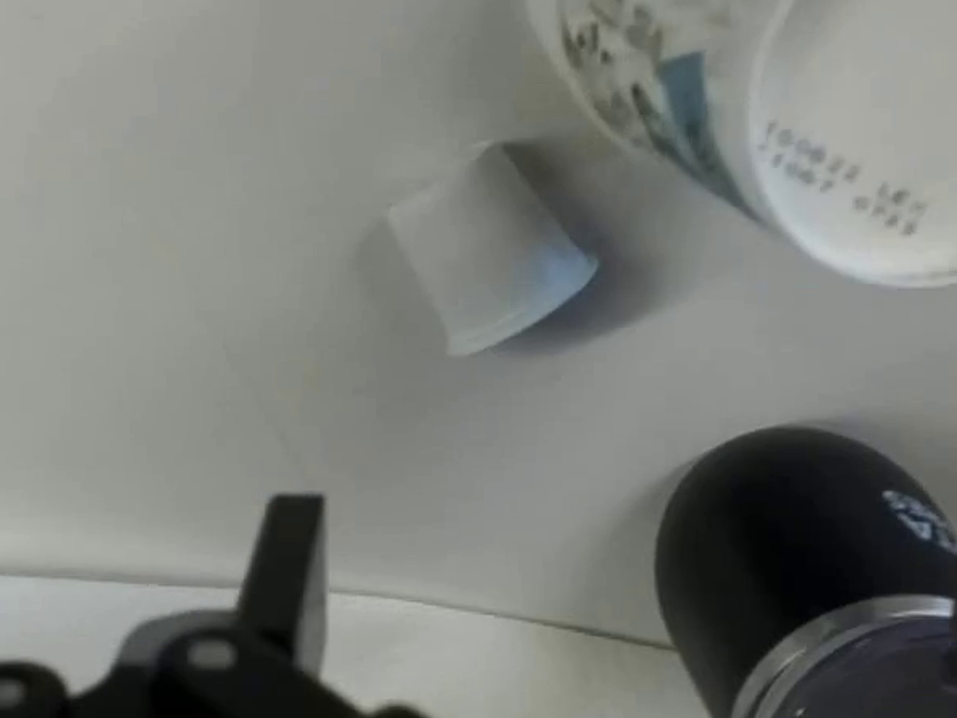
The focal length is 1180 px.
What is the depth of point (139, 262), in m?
0.36
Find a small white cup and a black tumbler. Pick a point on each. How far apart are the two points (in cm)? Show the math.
Small white cup: pixel (496, 260), depth ≈ 31.9 cm
Black tumbler: pixel (804, 534), depth ≈ 33.2 cm
Gap across the image ≈ 11.5 cm
Depth gap = 33.2 - 31.9 = 1.3 cm
Distance = √(gap across the image² + depth gap²) = √(11.5² + 1.3²) = 11.6 cm
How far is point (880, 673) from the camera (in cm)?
30.2
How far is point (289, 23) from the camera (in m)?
0.33
